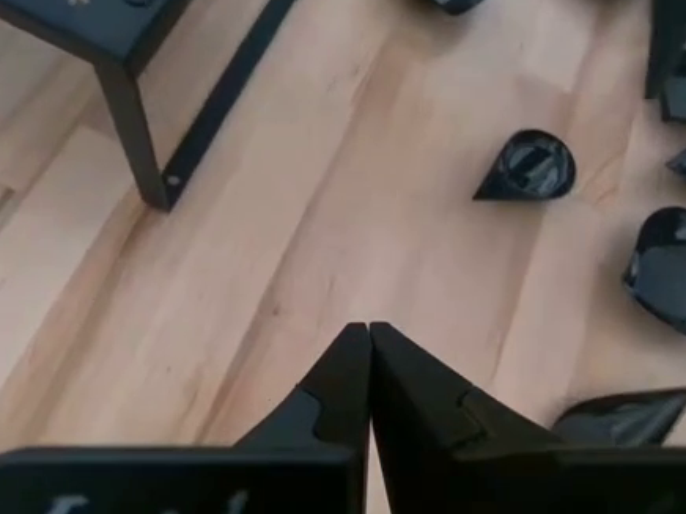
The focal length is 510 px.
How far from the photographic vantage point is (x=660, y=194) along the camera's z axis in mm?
362

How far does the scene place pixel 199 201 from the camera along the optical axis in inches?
11.11

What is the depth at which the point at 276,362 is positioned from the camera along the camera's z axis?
26.7 cm

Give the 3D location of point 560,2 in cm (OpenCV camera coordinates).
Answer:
(16.7, -19.6, 39.5)

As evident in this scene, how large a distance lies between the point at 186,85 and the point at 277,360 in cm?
17.1

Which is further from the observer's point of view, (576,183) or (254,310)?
(576,183)

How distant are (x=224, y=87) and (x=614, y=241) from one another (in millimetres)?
270

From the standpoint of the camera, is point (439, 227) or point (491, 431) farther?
point (439, 227)

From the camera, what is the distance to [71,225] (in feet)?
0.859

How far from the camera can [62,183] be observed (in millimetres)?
267

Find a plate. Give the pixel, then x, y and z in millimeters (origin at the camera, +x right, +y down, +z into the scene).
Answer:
(619, 418), at (156, 92, 290)

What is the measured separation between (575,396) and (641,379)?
49mm

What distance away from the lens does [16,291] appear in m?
0.246

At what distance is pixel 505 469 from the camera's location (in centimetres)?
4.4

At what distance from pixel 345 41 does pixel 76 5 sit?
215mm

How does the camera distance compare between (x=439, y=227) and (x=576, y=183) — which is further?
(x=576, y=183)

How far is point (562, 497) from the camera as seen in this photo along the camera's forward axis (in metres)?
0.036

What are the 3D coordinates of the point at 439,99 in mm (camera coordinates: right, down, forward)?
(64, -105, 341)
